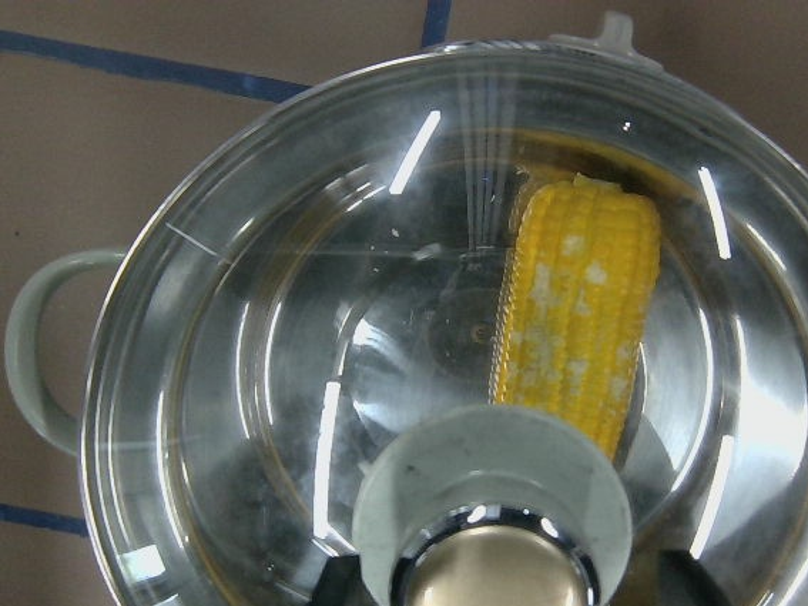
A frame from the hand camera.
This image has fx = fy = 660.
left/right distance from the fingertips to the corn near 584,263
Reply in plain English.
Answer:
The lateral offset of the corn near 584,263 from the gripper fingertips is 2.9 cm to the right.
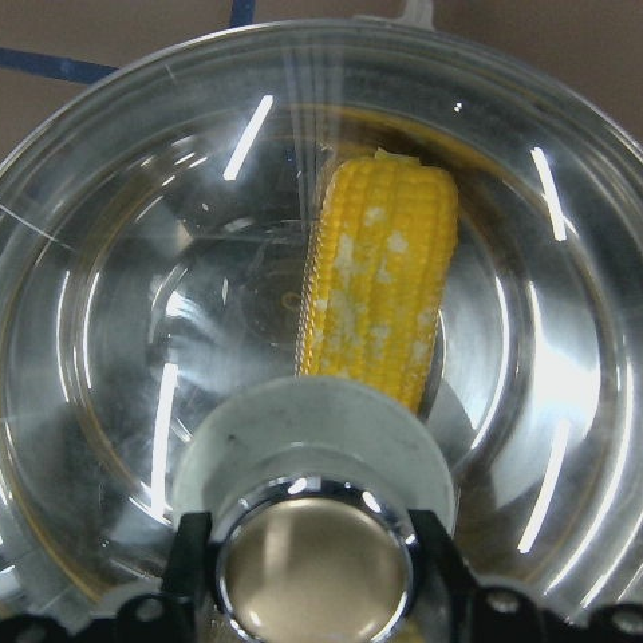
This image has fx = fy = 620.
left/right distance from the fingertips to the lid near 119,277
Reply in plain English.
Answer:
The lateral offset of the lid near 119,277 from the gripper fingertips is 7.4 cm to the left.
